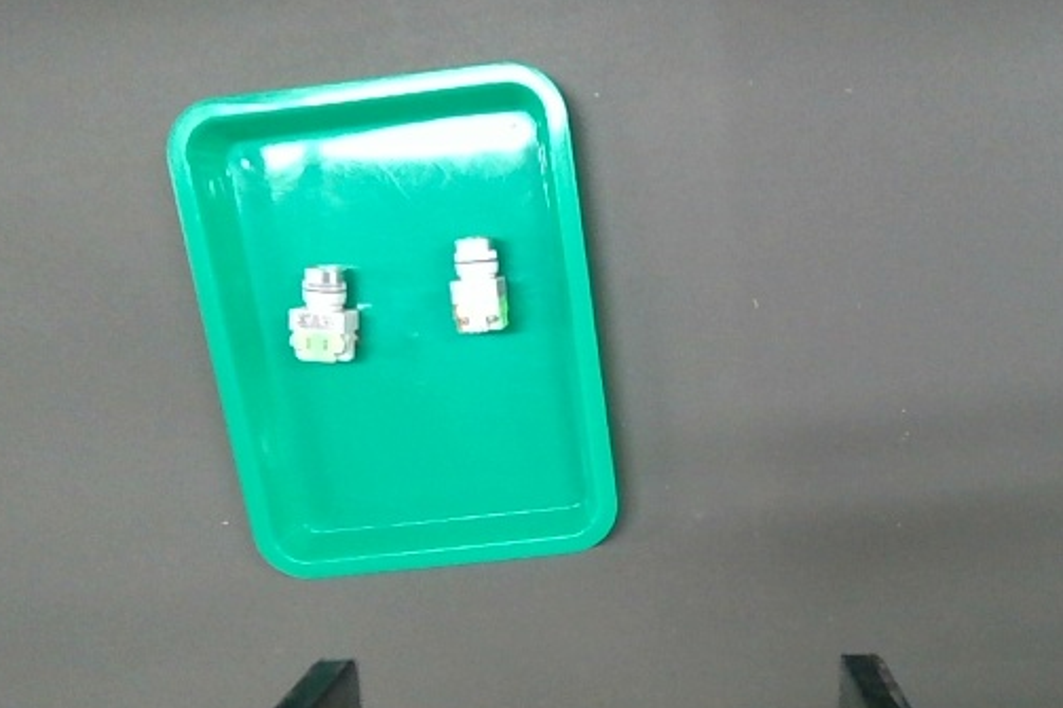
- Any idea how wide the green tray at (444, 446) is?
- 26.3 cm or so.
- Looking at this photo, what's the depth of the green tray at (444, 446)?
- I'd say 59.5 cm.
